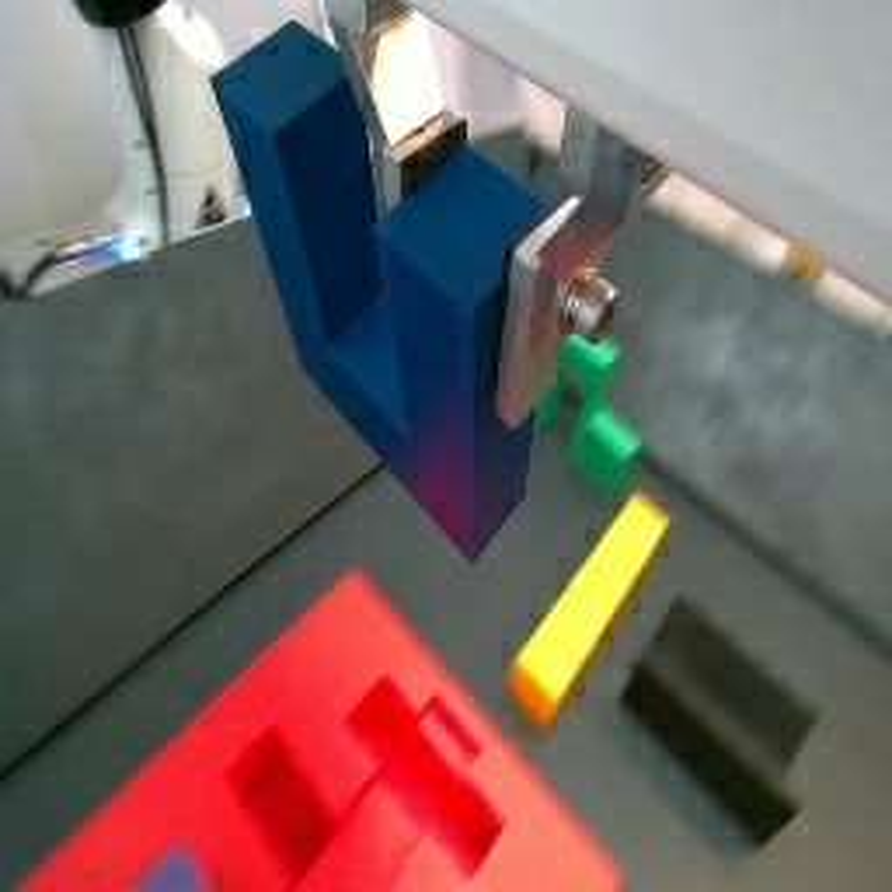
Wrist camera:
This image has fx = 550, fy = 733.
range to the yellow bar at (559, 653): 42 cm.
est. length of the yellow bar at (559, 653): 21 cm.
